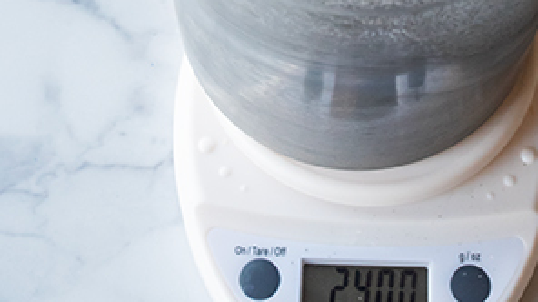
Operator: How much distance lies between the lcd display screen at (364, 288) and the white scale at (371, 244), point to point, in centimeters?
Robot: About 1.7 cm, straight-line.
